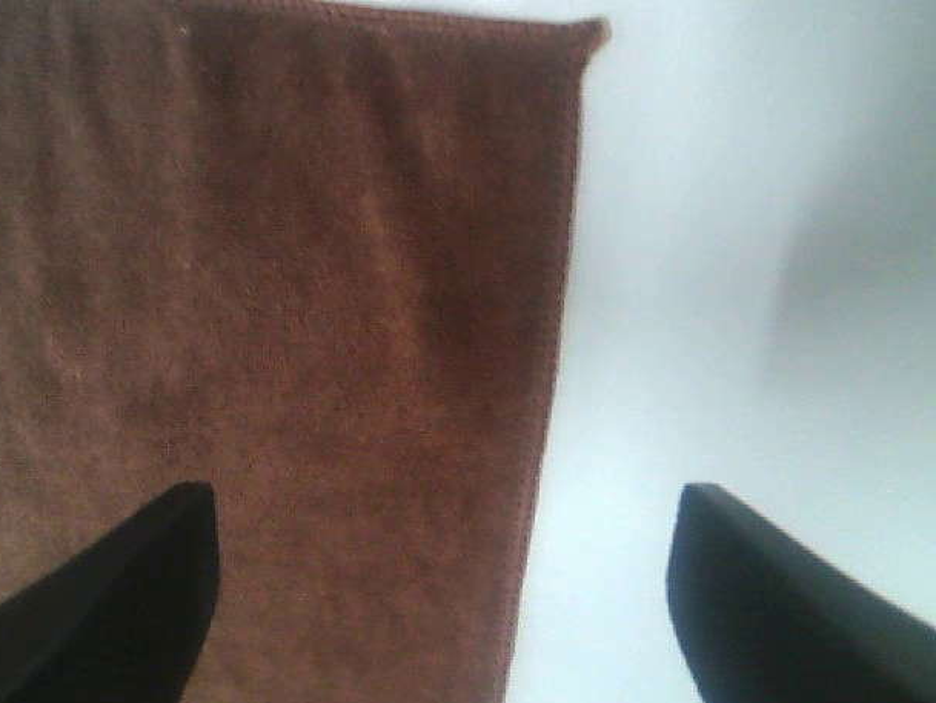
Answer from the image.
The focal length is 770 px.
1. Distance between end-effector fingertips and the dark reddish-brown towel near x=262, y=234?
A. 8.2in B. 1.8in C. 3.8in
C.
